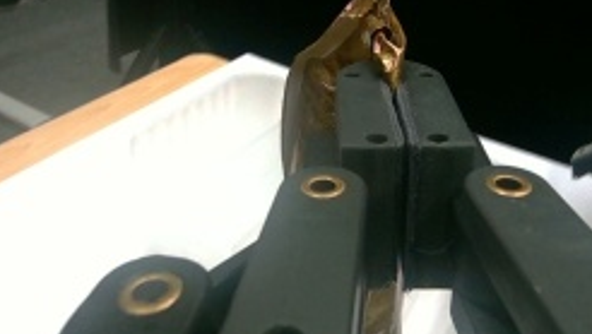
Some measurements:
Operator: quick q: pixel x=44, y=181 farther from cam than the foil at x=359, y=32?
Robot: Yes
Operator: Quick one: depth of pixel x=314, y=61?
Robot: Approximately 126mm.
